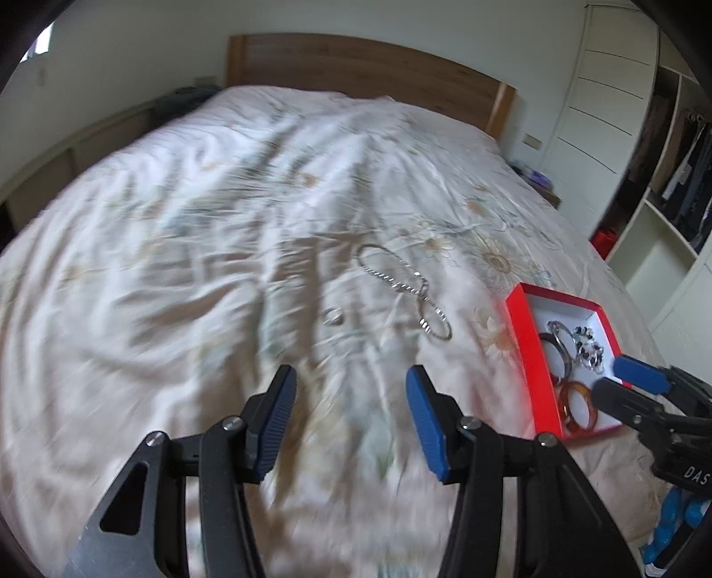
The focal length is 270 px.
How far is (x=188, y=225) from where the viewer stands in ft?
0.952

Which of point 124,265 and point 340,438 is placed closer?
point 340,438

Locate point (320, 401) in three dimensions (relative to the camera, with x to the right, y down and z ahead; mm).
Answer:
(-26, 82, 209)

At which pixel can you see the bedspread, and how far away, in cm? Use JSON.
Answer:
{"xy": [177, 267], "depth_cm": 24.6}

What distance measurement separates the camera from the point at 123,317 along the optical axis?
0.191m

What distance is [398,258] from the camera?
34.5 cm

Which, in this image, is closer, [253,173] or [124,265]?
[124,265]

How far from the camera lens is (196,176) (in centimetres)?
42.4

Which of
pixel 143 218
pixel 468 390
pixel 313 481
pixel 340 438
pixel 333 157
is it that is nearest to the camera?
pixel 313 481

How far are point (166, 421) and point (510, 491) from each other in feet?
0.936

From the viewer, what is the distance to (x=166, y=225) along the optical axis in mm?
278

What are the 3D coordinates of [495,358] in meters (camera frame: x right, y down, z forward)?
(0.155, 0.064, 0.264)

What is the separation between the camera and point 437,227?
1.317ft

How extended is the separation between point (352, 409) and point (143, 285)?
23.3cm

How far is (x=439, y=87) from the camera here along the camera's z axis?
1254 mm

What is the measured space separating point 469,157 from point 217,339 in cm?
113.6

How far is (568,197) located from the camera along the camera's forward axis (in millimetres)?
1346

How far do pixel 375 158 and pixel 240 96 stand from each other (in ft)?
3.146
